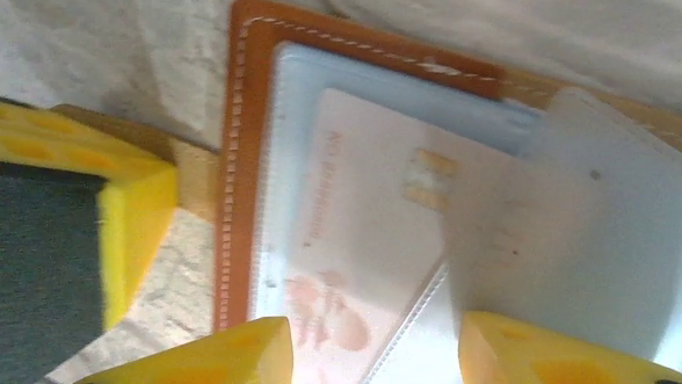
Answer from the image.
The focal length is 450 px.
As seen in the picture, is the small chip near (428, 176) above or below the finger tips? above
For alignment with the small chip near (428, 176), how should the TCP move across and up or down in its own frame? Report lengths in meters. right 0.01, up 0.03
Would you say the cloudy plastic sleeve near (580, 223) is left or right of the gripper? right
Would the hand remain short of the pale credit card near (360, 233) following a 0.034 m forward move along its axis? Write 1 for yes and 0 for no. 0
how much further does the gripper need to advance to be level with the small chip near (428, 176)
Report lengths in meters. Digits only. 0.01
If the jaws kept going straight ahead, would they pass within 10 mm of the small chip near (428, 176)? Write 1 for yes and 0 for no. 0
